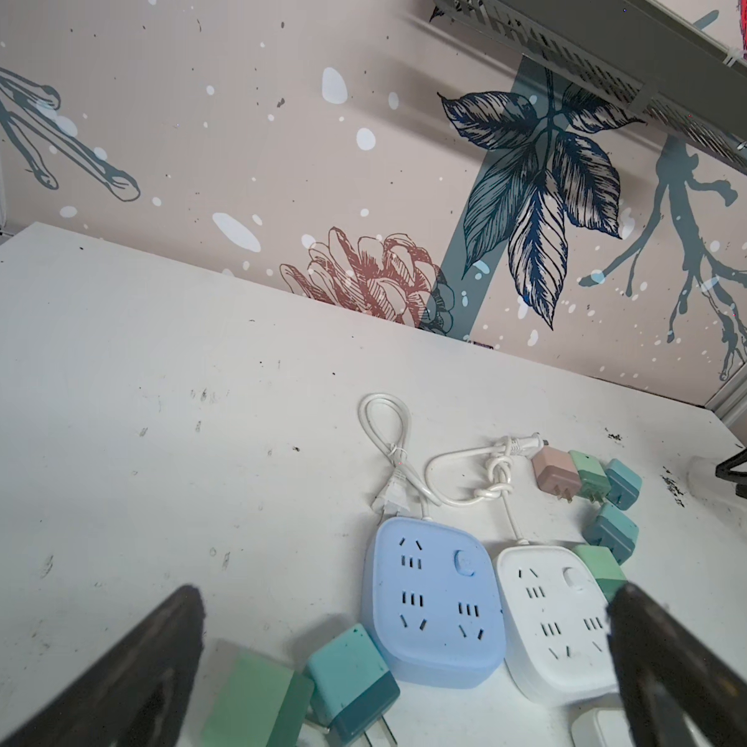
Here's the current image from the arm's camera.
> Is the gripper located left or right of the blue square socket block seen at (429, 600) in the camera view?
left
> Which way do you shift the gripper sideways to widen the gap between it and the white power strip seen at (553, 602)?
left
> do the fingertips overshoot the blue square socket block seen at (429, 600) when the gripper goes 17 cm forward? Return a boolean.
true
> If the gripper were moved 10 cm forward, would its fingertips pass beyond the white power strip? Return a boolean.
false
